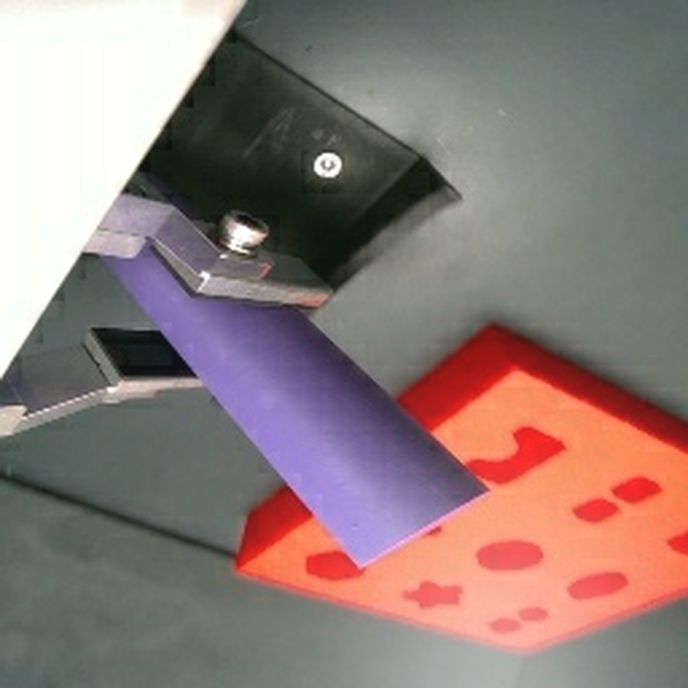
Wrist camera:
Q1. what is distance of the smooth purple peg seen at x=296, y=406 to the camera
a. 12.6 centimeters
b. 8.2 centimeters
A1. a. 12.6 centimeters

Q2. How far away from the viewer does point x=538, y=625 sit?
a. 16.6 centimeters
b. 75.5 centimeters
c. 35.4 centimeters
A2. c. 35.4 centimeters

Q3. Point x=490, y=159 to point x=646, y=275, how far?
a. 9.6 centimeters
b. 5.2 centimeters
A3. a. 9.6 centimeters

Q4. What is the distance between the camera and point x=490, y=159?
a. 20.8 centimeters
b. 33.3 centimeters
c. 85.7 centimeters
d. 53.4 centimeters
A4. a. 20.8 centimeters

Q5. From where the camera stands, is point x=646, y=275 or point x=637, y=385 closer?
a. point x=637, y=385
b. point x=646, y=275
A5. b. point x=646, y=275

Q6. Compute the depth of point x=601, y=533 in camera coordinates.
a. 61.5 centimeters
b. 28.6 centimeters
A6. b. 28.6 centimeters

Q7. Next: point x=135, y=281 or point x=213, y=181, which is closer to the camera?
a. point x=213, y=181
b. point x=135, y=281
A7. b. point x=135, y=281

